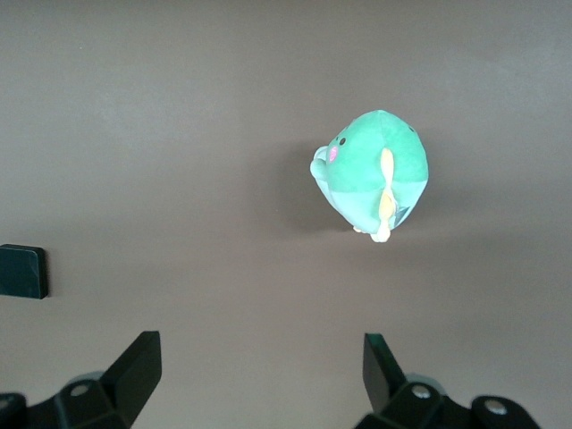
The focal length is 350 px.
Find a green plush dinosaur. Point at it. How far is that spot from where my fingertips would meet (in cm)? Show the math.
Where the fingertips would meet: at (265, 341), depth ≈ 16.4 cm
Green plush dinosaur: at (370, 173), depth ≈ 32.8 cm
Forward = object depth - fingertip depth = 32.8 - 16.4 = 16.4 cm
Right of the fingertips ≈ 8.9 cm
Down from the fingertips ≈ -10.0 cm
Distance = √(forward² + right² + down²) = √(16.4² + 8.9² + (-10.0)²) = 21.2 cm
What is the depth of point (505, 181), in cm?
49.5
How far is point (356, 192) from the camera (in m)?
0.340
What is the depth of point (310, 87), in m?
0.483
